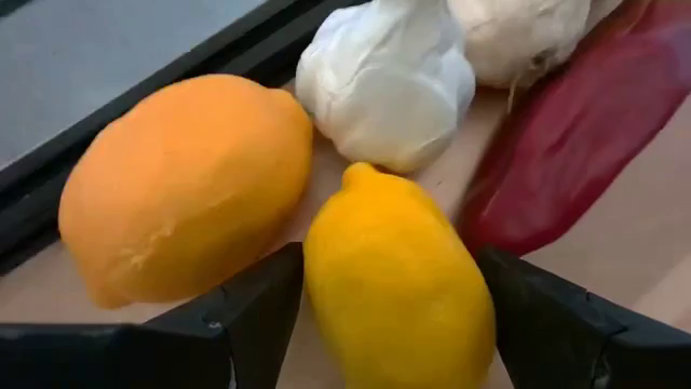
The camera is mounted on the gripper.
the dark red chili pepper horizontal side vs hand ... Right.
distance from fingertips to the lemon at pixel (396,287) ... 32 millimetres.
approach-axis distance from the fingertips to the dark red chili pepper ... 15 millimetres.
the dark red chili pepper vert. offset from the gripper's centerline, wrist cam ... 41 millimetres up.
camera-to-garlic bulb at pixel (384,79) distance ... 94 millimetres.
